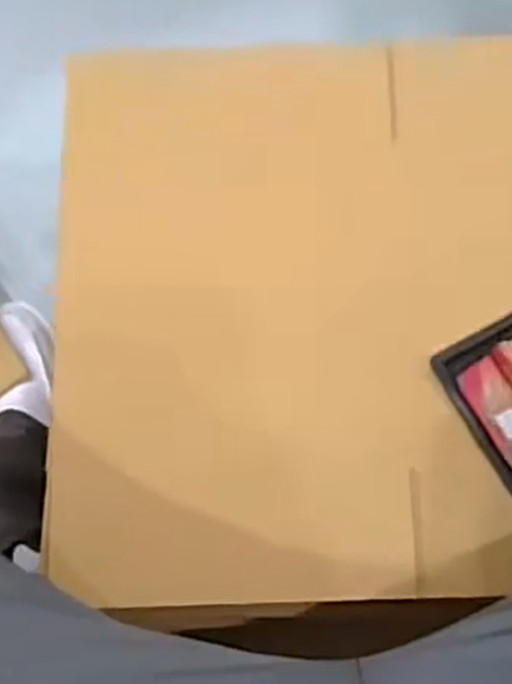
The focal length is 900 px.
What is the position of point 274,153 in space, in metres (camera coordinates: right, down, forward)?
(0.016, -0.156, 0.766)

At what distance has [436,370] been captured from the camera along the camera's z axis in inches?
27.56

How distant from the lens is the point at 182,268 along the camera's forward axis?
734 millimetres

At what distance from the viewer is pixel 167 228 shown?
0.738 meters

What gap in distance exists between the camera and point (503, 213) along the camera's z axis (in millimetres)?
747

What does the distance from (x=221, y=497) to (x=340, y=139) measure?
0.317 m

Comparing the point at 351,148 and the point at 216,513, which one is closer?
the point at 216,513

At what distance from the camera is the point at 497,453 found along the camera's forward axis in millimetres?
672

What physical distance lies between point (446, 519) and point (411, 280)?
0.201 metres

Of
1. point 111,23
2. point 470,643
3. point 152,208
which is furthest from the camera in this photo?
point 111,23

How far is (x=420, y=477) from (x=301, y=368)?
0.128m

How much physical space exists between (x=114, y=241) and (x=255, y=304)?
0.398 ft

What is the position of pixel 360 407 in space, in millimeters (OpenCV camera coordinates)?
(84, 52, 713)

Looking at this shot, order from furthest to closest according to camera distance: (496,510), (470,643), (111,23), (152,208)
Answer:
(111,23)
(152,208)
(496,510)
(470,643)

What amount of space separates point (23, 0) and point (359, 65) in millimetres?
1366

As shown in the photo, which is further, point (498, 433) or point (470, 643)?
point (498, 433)

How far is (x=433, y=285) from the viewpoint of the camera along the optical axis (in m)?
0.743

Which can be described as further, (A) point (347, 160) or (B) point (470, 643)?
(A) point (347, 160)

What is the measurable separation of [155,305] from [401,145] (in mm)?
250

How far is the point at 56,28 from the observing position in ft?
6.363

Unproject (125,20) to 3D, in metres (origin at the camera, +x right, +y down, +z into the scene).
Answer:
(-0.259, -0.644, 1.900)

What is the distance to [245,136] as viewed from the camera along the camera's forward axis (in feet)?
2.496

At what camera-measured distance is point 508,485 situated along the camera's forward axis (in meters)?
0.666
